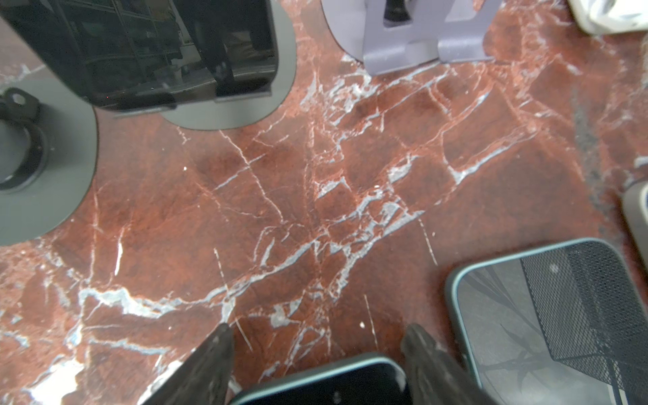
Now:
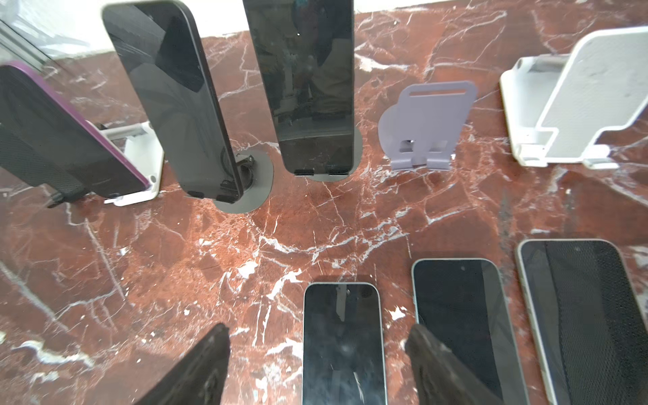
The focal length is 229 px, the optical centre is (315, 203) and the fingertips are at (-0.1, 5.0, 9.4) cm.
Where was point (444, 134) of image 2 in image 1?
out of view
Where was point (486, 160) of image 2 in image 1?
[533, 41]
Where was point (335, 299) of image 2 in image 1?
out of view
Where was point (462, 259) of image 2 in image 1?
[546, 250]
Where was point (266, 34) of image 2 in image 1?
out of view
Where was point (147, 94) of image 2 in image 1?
out of view
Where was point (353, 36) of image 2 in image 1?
out of view
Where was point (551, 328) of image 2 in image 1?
out of view
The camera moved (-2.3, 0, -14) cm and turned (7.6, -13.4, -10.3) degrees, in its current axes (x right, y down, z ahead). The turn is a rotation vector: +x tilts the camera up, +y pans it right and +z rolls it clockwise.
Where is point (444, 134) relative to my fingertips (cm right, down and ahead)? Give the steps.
In image 1: out of view, so can't triangulate
Depth ≈ 21.1 cm
Right of the camera ≈ 11.9 cm
Down from the camera ≈ -6.0 cm
From the fingertips = (right, down, depth) − fingertips = (11.9, -6.0, 21.1) − (-0.1, 5.0, 9.4) = (12.0, -11.0, 11.7) cm
Would the fingertips close on that exact spot? no
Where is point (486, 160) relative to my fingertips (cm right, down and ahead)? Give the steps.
In image 1: (533, 41)
Lens distortion: small
Corrected for the turn = (533, 41) rotated by (-7.6, 13.4, 10.3) degrees = (672, 94)
Parallax in x = 672 − 486 = 186 px
Pixels from centre = 672 − 315 = 357 px
Depth = (focal length × move right − pixels from centre × move ahead) ÷ parallax = (229 × (-2.3) − 357 × (-14)) ÷ 186 = (-526.7 − (-4998)) ÷ 186 = 4471.3 ÷ 186 = 24.0 cm
Right of the camera ≈ 18.0 cm
Down from the camera ≈ -4.3 cm
From the fingertips = (right, down, depth) − fingertips = (18.0, -4.3, 24.0) − (-0.1, 5.0, 9.4) = (18.1, -9.3, 14.6) cm
Would the fingertips close on that exact spot? no
